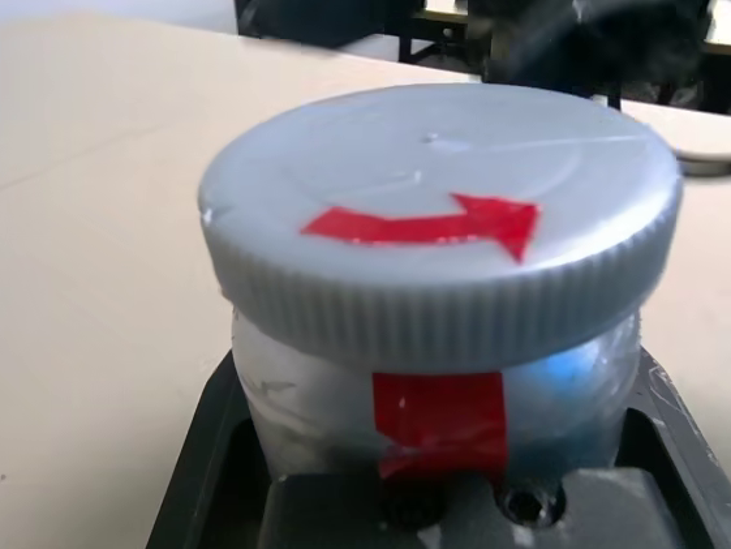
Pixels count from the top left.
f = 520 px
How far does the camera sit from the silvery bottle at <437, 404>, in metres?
0.06 m.
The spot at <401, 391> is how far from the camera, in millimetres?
62 mm.
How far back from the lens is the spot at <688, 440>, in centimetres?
7 cm.
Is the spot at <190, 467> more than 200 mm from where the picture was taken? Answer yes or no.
No.
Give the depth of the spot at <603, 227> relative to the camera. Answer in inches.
2 in.
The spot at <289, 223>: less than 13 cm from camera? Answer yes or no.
Yes.
